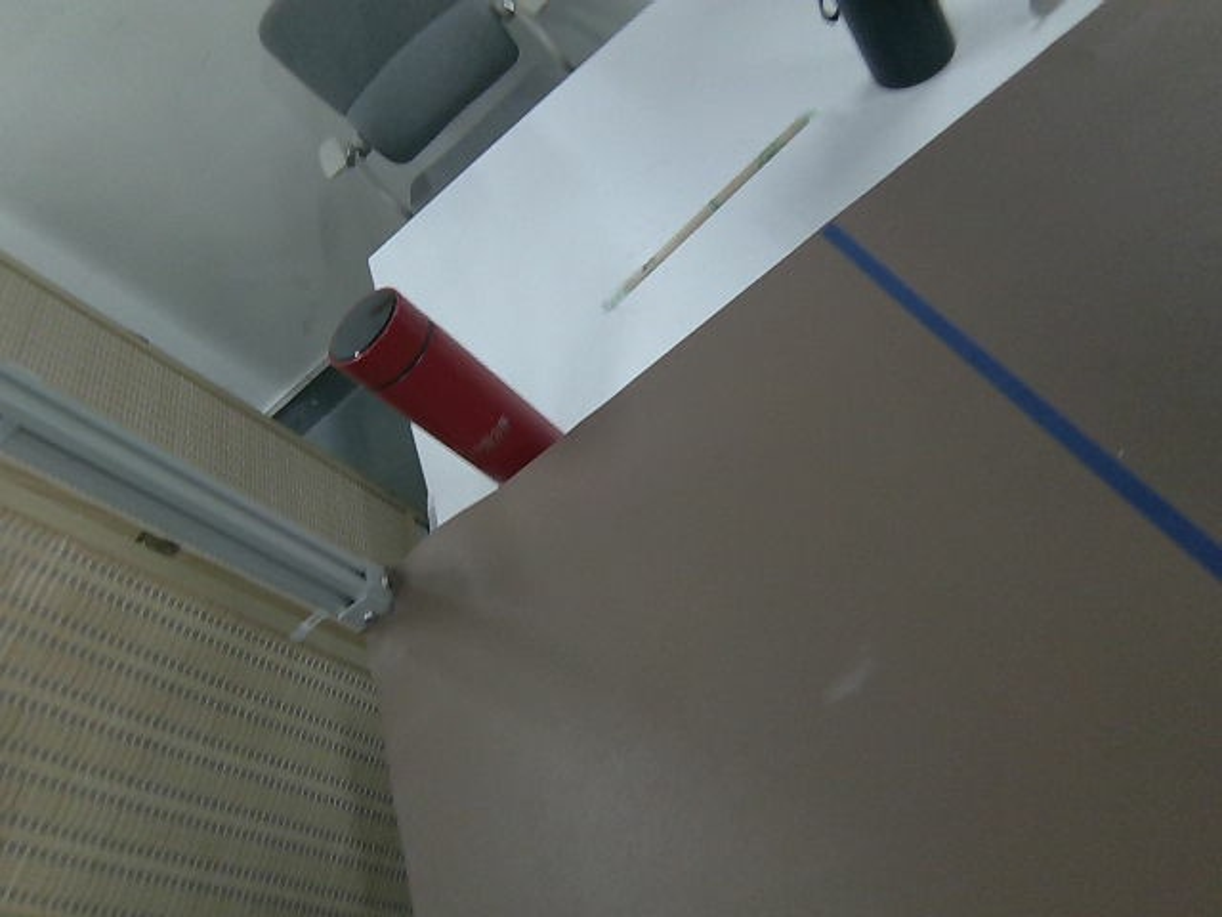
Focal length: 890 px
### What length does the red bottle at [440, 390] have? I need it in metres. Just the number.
0.156

